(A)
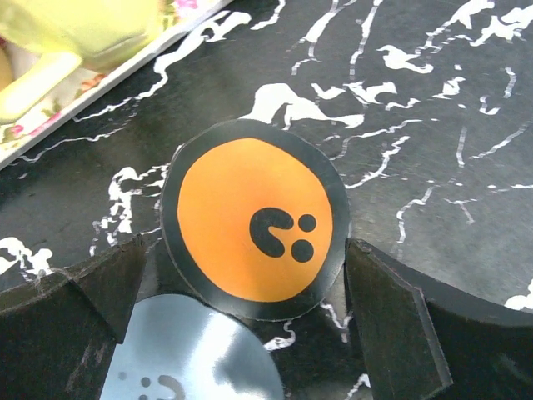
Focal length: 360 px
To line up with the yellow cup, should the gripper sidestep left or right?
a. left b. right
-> a
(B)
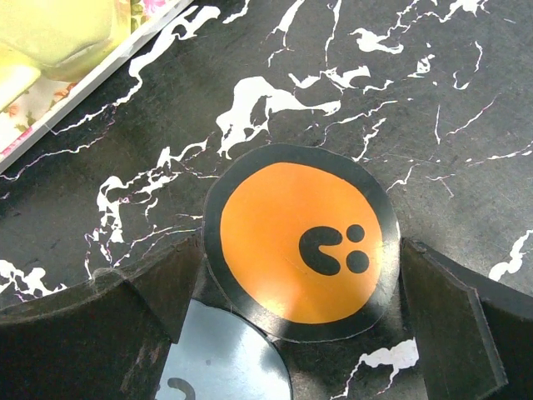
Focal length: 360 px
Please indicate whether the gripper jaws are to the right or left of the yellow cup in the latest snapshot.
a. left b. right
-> b
